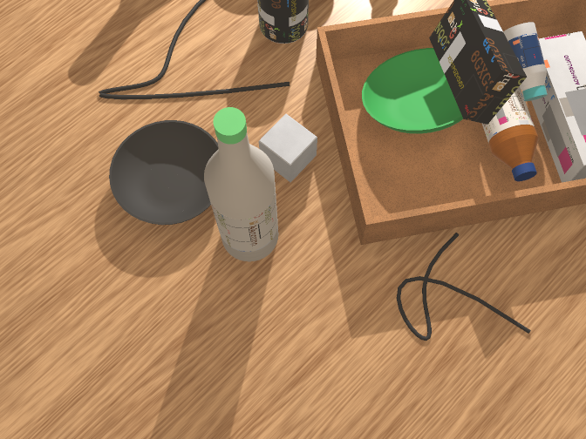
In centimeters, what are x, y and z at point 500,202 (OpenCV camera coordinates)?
(26.3, -2.1, 85.0)

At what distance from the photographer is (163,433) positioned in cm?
81.4

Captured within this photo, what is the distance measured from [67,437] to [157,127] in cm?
41.2

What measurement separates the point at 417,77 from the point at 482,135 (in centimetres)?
12.9

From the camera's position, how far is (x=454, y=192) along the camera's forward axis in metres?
0.925

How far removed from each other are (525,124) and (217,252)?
443mm

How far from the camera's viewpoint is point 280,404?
825 millimetres

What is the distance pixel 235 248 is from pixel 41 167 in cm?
31.0

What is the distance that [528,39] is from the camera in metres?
0.891

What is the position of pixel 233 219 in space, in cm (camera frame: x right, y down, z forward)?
(-6.6, 0.0, 75.4)

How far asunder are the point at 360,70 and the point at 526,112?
247mm

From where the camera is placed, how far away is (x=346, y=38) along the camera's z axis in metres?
0.962

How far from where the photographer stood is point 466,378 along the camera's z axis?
835 millimetres

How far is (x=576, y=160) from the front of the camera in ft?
2.868

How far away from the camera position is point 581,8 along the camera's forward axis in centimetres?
98.0

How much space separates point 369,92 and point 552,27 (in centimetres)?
31.6

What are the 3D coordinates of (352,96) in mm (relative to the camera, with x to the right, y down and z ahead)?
(87, -179, 982)

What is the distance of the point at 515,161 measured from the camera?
0.895 metres
